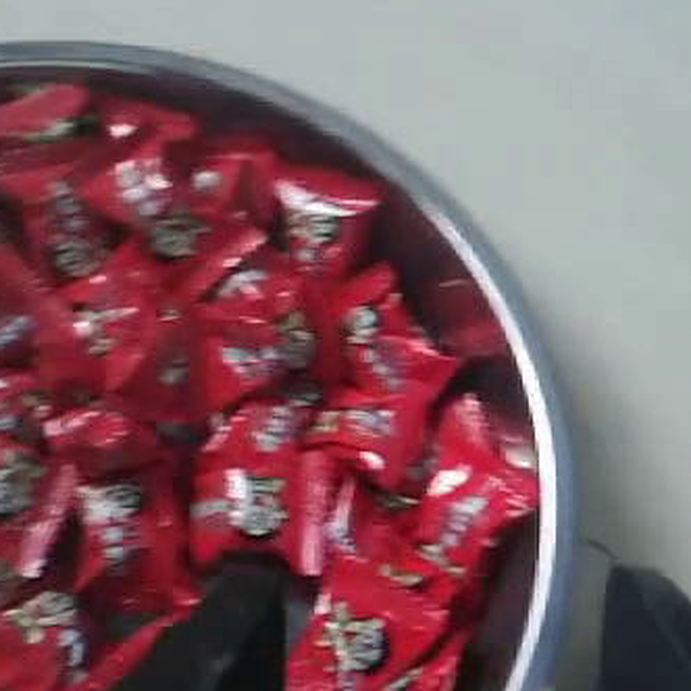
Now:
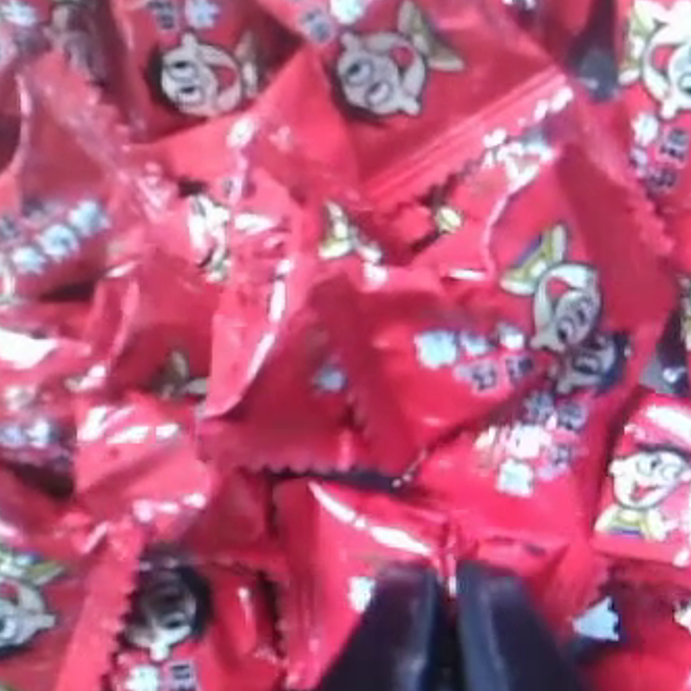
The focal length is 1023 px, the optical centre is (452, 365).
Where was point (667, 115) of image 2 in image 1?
[313, 246]
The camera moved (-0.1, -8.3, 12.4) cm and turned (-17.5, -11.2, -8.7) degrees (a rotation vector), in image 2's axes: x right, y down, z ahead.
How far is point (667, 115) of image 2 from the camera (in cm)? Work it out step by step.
Same point in image 1: (313, 246)
Lens distortion: small
Without the rotation = (313, 246) rotated by (17.5, 11.2, 8.7) degrees = (558, -98)
Parallax in y = -98 - 115 = -213 px
Pixels from centre = -98 - 365 = -463 px
Depth = (focal length * move down - pixels from centre * move ahead) / parallax = (1023 * (-8.3) - (-463) * 12.4) / (-213) = (-8490.9 - (-5741.2)) / (-213) = -2749.7 / (-213) = 12.9 cm
